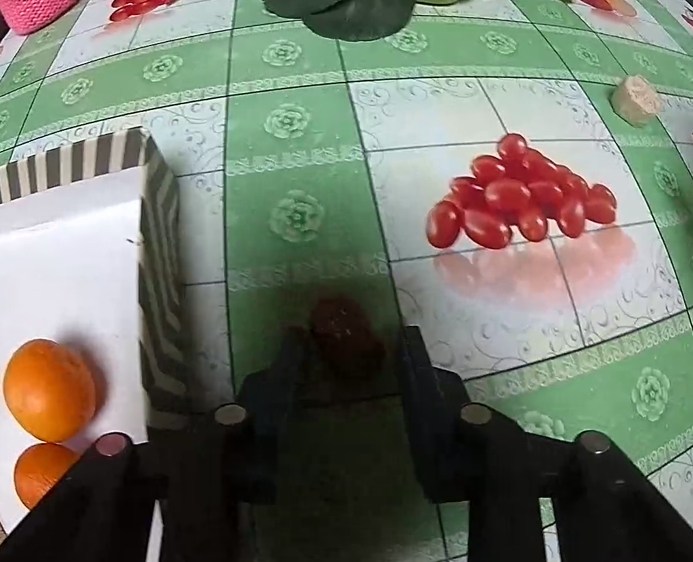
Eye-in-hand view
### What's the length of the vector from pixel <69, 390> to pixel <104, 464>?
[1] 3 cm
[2] 5 cm
[2]

### I need to know: is pixel <136, 415> over 7 cm from the camera?
[1] Yes
[2] No
[1]

### Do you think pixel <69, 390> or pixel <109, 118> is closer to the camera?
[1] pixel <109, 118>
[2] pixel <69, 390>
[2]

### Compute the depth of pixel <184, 206> in camera coordinates.
[1] 2 cm
[2] 4 cm
[3] 7 cm
[4] 15 cm
[4]

### How far away from the viewer does pixel <104, 464> sit?
[1] 14 cm
[2] 1 cm
[3] 6 cm
[4] 3 cm
[3]

### Checking: how far is pixel <330, 339> from my camera right now?
[1] 12 cm
[2] 73 cm
[3] 40 cm
[4] 22 cm
[1]

### Distance between pixel <136, 415> and pixel <109, 118> please
[1] 31 cm
[2] 15 cm
[2]

